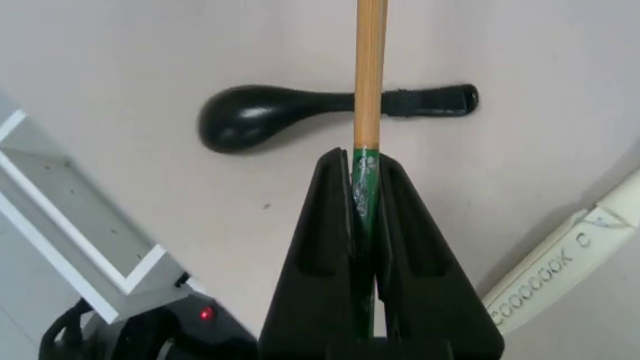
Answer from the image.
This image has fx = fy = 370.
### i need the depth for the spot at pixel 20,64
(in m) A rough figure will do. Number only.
0.25

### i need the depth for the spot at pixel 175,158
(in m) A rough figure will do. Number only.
0.23

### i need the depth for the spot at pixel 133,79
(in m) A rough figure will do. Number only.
0.25

